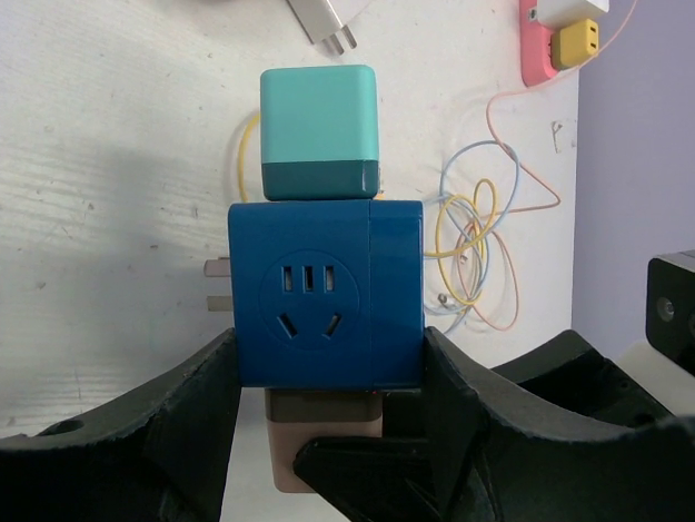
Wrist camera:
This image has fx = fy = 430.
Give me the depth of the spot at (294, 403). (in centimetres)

The distance between the lens and the spot at (294, 403) is 14.5 centimetres.

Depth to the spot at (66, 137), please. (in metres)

From where the picture was taken, the spot at (66, 137) is about 0.193 metres away.

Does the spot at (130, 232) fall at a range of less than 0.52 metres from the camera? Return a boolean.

true

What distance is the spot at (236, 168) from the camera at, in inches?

The range from the camera to the spot at (236, 168) is 9.9 inches.

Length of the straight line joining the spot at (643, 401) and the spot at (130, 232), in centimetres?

The spot at (643, 401) and the spot at (130, 232) are 22.3 centimetres apart.

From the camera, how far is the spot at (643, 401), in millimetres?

The z-distance from the camera to the spot at (643, 401) is 138 millimetres.

